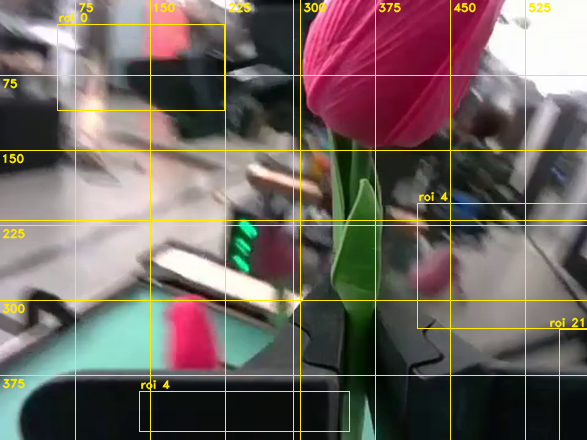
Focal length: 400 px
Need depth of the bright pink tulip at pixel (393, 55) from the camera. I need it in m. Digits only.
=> 0.08
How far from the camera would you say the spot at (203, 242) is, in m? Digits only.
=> 3.00
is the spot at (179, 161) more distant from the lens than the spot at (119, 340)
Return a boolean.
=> true
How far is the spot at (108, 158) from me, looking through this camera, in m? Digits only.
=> 4.19
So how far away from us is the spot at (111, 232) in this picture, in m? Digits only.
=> 2.81
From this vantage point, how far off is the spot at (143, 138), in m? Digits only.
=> 5.17
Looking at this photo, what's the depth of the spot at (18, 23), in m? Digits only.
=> 3.47
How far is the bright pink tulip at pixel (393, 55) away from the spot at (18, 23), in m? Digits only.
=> 4.43
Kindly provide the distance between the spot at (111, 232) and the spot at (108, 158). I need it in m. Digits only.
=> 1.69
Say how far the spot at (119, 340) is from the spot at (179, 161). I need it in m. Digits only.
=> 4.30
